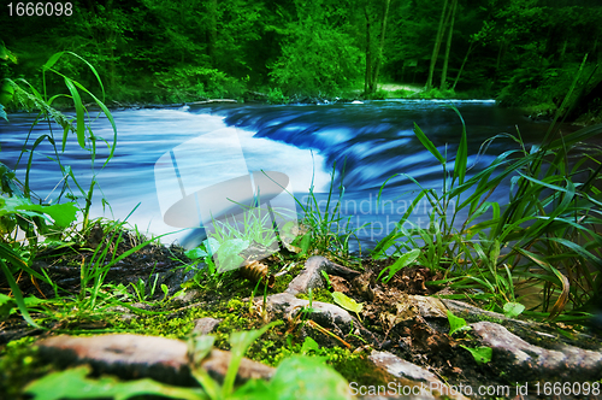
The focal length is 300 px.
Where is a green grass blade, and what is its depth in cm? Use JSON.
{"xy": [77, 112], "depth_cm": 48.7}
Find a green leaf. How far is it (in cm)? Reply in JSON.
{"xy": [400, 264], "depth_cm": 49.5}
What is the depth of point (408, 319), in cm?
42.2
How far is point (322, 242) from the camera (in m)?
0.658
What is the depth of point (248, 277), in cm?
50.2
